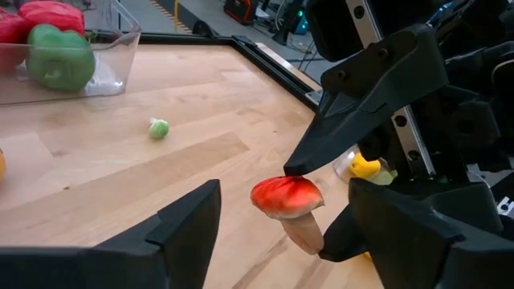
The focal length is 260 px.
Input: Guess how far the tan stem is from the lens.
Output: 94 millimeters
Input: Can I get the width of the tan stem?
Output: 11 millimeters
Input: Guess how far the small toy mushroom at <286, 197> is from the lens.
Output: 89 millimeters
